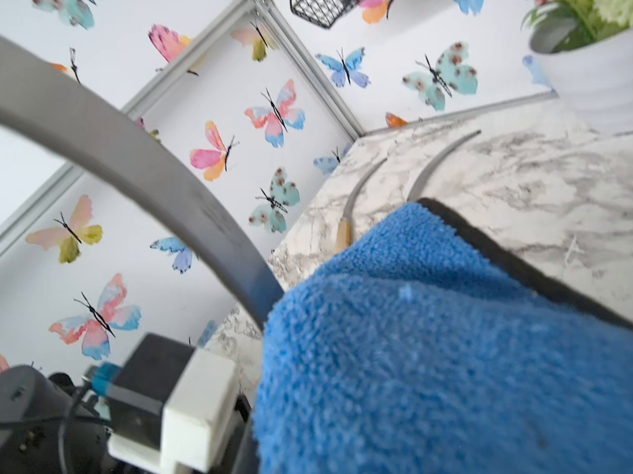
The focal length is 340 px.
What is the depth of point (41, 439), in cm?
15.9
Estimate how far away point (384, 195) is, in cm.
59.0
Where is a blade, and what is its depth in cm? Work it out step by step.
Pixel: (439, 159)
Opposite edges: (406, 198), (466, 134)
Size in pixels = √((466 − 406)² + (198 − 134)²) = 88 px
Physical size ≈ 13.7 cm
Depth = focal length × physical size ÷ size in pixels = 340 × 13.7 ÷ 88 = 52.9 cm
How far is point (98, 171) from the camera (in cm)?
6.2
